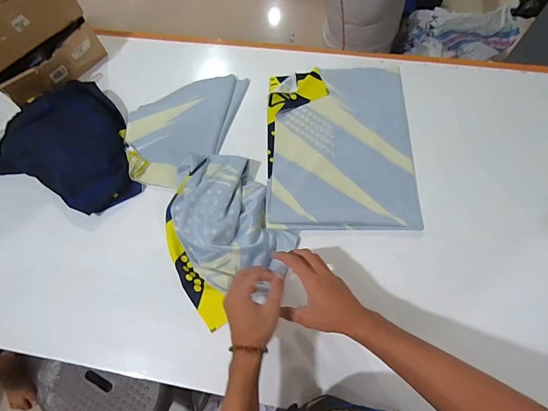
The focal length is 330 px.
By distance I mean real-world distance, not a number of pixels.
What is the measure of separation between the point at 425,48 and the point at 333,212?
3.884ft

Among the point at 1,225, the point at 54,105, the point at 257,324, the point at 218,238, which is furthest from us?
the point at 54,105

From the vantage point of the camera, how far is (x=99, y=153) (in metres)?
0.721

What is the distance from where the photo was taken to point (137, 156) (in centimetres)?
70.5

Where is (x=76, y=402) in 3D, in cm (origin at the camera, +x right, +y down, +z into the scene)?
(-51.9, 51.8, 84.8)

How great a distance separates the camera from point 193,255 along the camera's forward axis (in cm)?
63.3

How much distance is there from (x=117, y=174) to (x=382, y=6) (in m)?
1.137

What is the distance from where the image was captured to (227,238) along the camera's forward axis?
2.007ft

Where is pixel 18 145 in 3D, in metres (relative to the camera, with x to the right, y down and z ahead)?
(-0.572, -0.134, 0.733)

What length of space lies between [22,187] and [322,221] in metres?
0.627

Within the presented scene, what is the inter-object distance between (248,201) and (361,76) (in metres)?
0.438

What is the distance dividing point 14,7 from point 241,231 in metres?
0.615

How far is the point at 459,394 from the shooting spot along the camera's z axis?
1.250 feet

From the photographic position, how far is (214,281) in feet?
1.993

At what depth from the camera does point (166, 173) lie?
699 mm

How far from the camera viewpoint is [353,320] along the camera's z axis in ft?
1.497

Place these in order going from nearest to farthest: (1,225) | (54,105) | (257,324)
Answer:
(257,324)
(1,225)
(54,105)

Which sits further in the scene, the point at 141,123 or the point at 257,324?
the point at 141,123

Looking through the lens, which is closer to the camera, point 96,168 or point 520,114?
point 96,168

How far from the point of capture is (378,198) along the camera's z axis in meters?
0.668

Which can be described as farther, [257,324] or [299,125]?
[299,125]

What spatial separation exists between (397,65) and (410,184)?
0.312 m

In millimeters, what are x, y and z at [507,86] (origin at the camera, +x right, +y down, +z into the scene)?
(539, -275, 780)
